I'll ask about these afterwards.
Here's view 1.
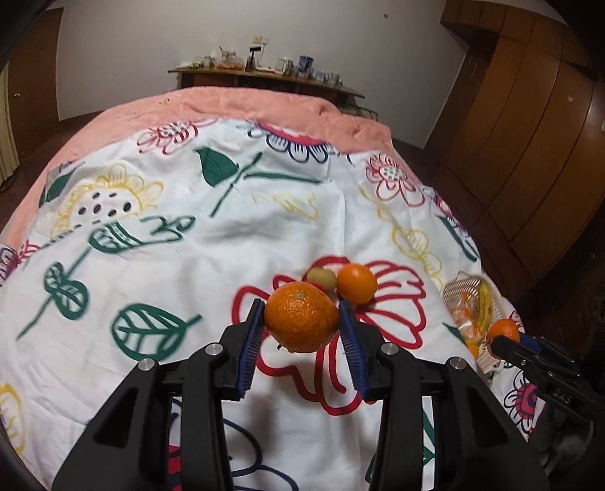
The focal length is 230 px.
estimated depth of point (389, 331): 20 centimeters
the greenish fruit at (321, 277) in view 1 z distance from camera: 21 centimeters
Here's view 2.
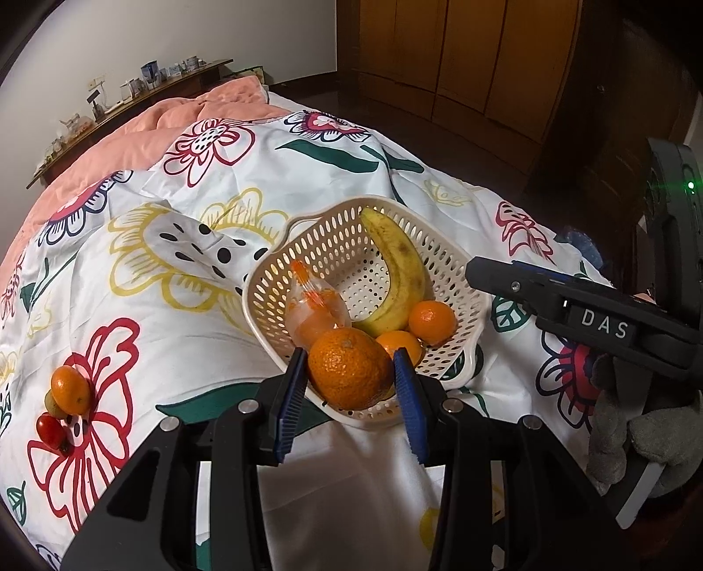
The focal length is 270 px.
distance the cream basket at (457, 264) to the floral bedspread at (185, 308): 22 centimeters
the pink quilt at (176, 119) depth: 63 centimeters
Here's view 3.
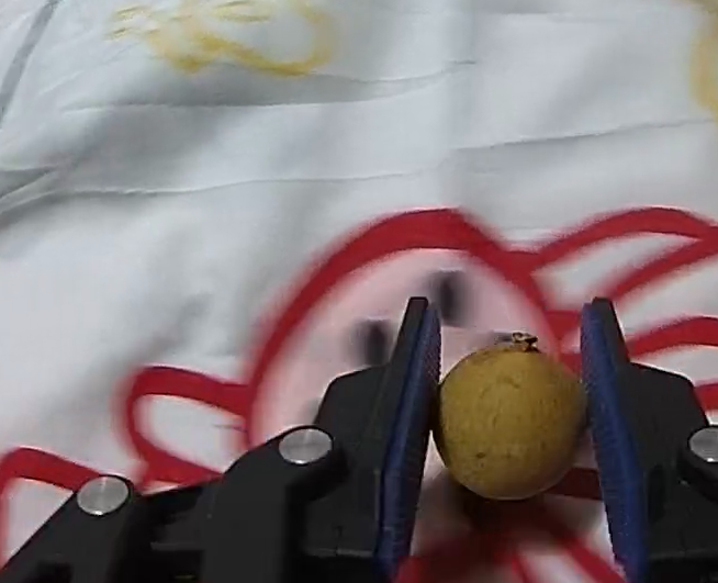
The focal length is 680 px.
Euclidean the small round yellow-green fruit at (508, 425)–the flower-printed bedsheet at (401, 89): 10 centimeters
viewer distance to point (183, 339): 16 centimeters
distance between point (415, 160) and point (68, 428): 11 centimeters
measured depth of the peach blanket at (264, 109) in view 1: 74 centimeters
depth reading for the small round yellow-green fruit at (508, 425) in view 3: 11 centimeters
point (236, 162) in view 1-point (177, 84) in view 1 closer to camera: point (236, 162) in view 1
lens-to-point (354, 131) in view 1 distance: 92 centimeters
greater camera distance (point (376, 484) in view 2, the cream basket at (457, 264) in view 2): the cream basket at (457, 264) in view 2
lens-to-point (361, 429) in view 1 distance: 13 centimeters
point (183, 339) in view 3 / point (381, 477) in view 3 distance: 9 centimeters
